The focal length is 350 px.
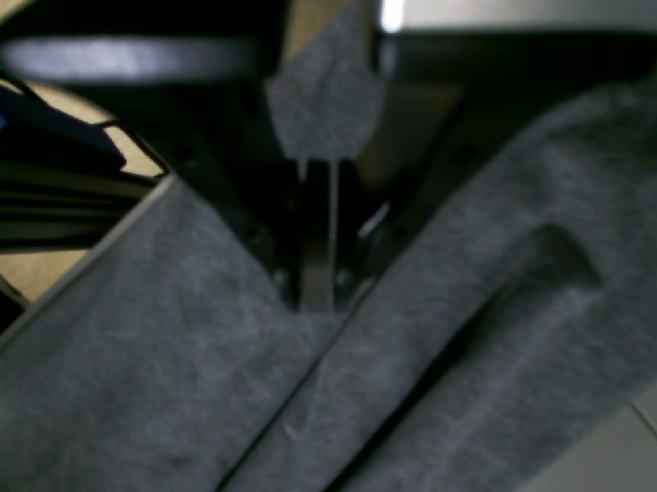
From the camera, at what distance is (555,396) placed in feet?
0.433

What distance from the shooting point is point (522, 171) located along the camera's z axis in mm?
126

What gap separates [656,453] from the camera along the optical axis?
136mm

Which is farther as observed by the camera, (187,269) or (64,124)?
(64,124)

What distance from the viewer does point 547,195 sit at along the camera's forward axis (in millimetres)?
124

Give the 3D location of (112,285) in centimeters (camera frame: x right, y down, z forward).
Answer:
(-9.6, 1.8, 16.0)

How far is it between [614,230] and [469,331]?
2.24 inches

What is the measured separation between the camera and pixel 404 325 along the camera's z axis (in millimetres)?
136

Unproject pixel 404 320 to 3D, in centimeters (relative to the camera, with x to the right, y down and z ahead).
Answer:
(2.9, 2.9, 13.6)

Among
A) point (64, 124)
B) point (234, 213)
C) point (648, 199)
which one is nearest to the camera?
point (234, 213)

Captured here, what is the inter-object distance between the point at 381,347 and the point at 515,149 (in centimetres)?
8.7

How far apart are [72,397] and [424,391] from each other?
0.158 m

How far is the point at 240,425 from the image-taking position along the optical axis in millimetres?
158

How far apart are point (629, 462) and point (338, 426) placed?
0.110 m

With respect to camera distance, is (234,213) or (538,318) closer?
(234,213)

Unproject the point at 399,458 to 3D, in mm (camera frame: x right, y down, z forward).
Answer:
(28, 83, 143)

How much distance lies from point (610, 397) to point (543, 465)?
36mm

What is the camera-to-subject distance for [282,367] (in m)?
0.154

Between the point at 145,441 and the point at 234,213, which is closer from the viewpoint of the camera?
the point at 234,213

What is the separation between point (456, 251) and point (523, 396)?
59 millimetres

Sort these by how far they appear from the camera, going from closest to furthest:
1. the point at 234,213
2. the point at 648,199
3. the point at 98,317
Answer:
1. the point at 234,213
2. the point at 648,199
3. the point at 98,317

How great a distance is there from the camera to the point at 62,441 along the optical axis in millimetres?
171

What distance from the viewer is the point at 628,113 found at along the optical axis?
4.70 inches
